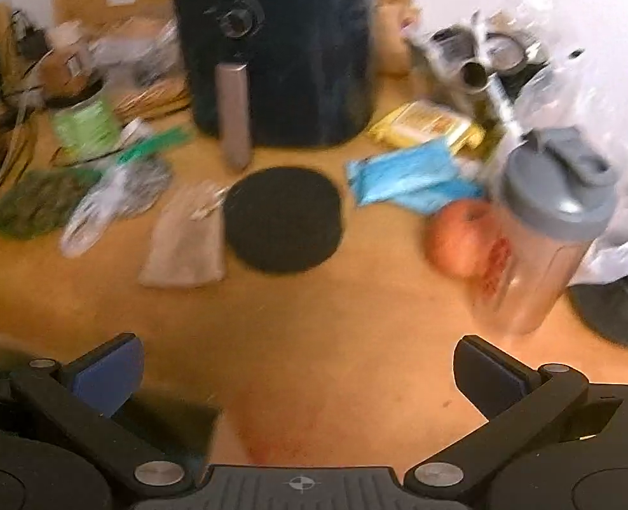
(1) Can you tell me which is farther away, the spot at column 389, row 263 or the spot at column 224, row 423?
A. the spot at column 389, row 263
B. the spot at column 224, row 423
Solution: A. the spot at column 389, row 263
(2) Can you tell me which is farther away, the spot at column 525, row 409 or the spot at column 288, row 11?
A. the spot at column 525, row 409
B. the spot at column 288, row 11
Solution: B. the spot at column 288, row 11
(3) Can you tell me which is farther away, the spot at column 274, row 342 or the spot at column 313, row 63?
A. the spot at column 313, row 63
B. the spot at column 274, row 342
Solution: A. the spot at column 313, row 63
(4) Depth of the spot at column 272, row 243 from the viewer?
A. 0.246 m
B. 0.828 m
C. 0.452 m
Solution: C. 0.452 m
(5) Not the pixel distance, the real one: how far is the spot at column 525, row 409 from the spot at column 272, row 243?
A. 0.381 m
B. 0.161 m
C. 0.248 m
Solution: A. 0.381 m
